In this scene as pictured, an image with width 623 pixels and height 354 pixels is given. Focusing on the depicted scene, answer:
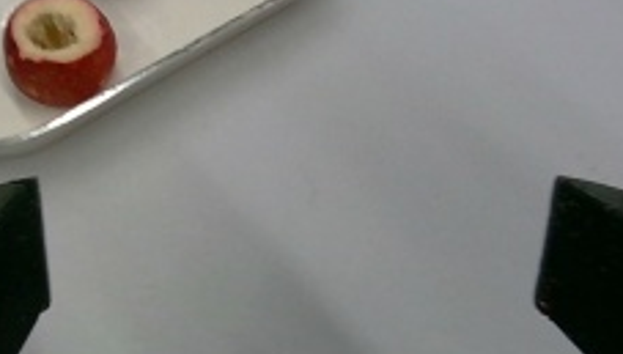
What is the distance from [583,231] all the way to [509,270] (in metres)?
0.09

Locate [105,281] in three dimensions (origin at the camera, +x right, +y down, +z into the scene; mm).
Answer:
(-53, 27, 149)

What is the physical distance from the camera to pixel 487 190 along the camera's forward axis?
0.18 m

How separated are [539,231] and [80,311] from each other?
0.13 meters

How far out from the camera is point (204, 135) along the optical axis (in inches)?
6.81

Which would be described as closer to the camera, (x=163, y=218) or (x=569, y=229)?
(x=569, y=229)

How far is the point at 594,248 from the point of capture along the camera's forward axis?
0.09 m

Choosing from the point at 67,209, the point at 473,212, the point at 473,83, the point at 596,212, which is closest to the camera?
the point at 596,212

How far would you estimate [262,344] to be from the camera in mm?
151

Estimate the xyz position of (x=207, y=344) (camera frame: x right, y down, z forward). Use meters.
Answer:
(-0.026, 0.042, 0.148)

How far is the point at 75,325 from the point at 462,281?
103mm

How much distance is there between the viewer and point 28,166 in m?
0.16

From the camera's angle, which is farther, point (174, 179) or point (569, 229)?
point (174, 179)

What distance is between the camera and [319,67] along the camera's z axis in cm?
19.2

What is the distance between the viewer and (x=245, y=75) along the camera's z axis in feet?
0.61

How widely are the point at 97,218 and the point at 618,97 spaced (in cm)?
17.2

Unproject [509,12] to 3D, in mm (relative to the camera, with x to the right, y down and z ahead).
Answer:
(69, -58, 218)

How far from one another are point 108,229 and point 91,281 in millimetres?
15

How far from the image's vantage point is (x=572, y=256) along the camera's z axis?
0.301 ft

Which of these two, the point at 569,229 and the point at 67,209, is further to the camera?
the point at 67,209

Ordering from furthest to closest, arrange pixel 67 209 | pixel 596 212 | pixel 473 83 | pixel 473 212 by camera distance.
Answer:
pixel 473 83
pixel 473 212
pixel 67 209
pixel 596 212

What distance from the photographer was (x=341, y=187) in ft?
0.57

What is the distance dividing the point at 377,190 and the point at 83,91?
8.8 cm
